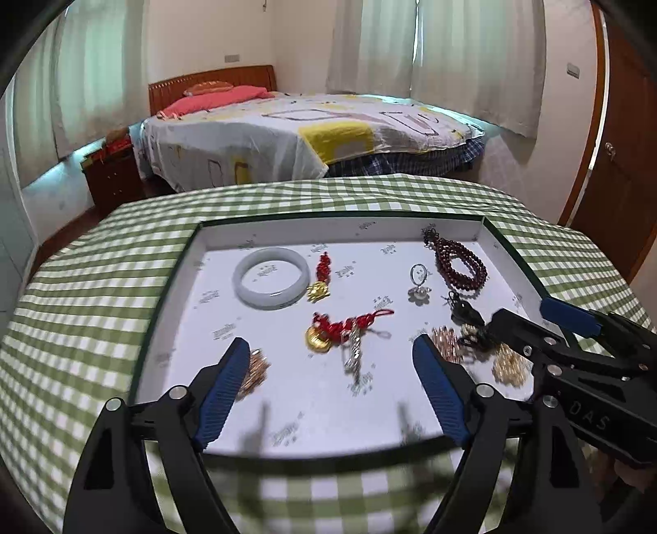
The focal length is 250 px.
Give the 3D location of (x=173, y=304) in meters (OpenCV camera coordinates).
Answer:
(-0.129, 0.025, 0.176)

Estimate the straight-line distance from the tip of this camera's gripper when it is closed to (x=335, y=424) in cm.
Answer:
5.7

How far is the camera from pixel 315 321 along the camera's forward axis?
181 mm

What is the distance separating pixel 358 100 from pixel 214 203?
144.6 centimetres

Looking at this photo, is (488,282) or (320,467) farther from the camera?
(488,282)

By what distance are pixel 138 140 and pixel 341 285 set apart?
2302 millimetres

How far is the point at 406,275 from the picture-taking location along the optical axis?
23.3cm

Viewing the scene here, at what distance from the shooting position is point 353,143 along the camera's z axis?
1.728ft

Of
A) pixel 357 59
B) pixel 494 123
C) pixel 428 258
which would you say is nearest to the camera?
pixel 428 258

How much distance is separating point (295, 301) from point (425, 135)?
883mm

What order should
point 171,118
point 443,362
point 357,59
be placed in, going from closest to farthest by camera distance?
point 443,362, point 171,118, point 357,59

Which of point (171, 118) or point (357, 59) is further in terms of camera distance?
point (357, 59)

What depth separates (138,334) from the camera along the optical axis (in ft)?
0.559

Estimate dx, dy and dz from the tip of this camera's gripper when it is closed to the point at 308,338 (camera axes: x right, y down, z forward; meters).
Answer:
(-0.016, 0.012, 0.047)

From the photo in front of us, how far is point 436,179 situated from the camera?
0.463 metres

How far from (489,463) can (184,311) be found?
227mm

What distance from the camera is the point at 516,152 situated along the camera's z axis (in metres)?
1.149

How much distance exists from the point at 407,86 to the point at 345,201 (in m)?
1.723

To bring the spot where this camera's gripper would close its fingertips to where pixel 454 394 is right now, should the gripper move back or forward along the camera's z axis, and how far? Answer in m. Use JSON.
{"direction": "back", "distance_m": 0.060}

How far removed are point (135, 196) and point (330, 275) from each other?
209.6cm

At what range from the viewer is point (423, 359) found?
101 mm

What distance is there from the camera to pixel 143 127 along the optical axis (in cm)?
135.2

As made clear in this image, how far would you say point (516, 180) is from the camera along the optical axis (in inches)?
49.17

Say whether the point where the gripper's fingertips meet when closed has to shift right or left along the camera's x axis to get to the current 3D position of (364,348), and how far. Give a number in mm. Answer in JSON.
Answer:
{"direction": "right", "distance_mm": 24}

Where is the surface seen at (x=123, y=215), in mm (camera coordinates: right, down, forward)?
(-424, -119, 372)

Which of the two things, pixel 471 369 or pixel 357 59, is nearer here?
pixel 471 369

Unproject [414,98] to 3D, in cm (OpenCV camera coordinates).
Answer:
(59.0, -124.7, 139.8)
